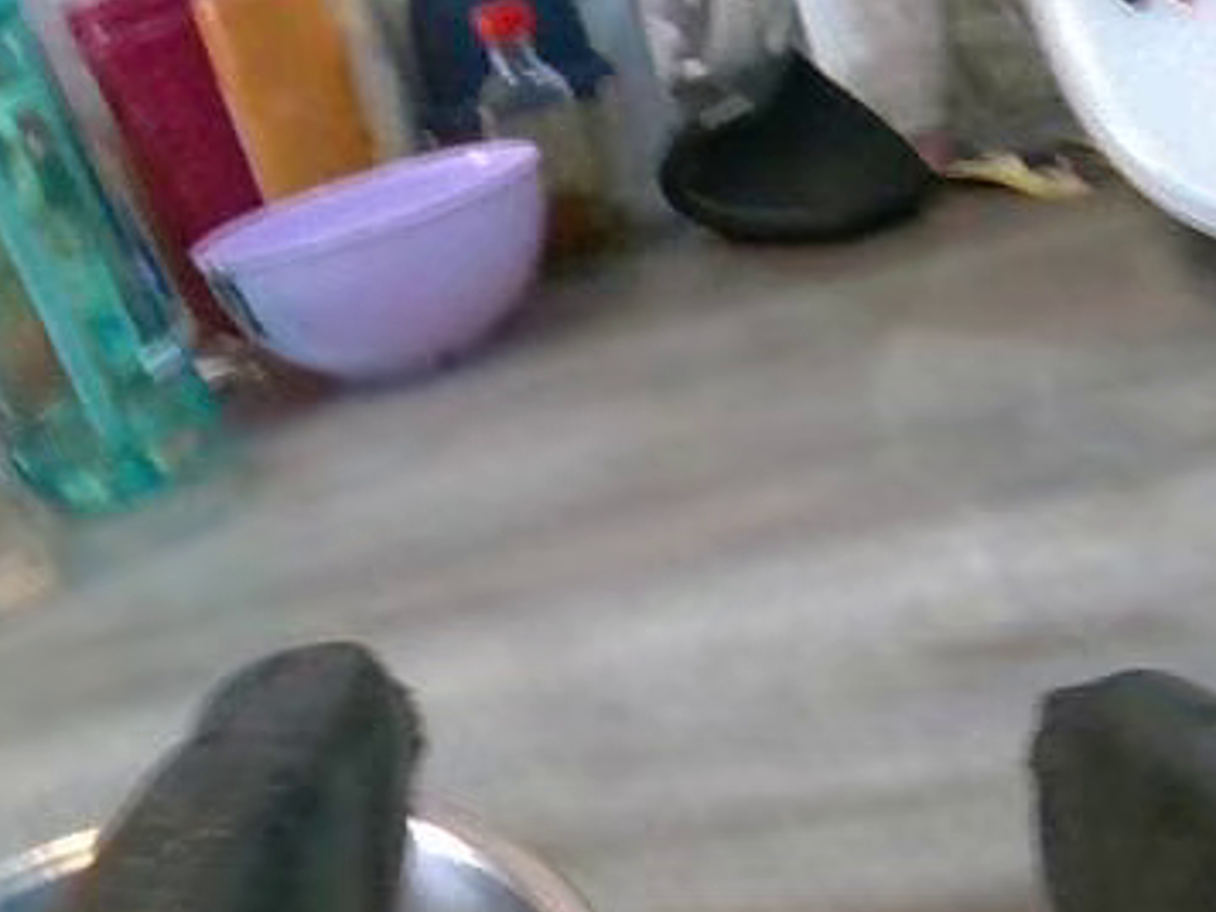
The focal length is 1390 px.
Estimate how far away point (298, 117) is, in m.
0.56
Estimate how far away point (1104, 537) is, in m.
0.25
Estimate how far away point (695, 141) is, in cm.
52.8
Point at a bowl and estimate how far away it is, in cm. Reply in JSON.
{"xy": [377, 274], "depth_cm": 46.4}
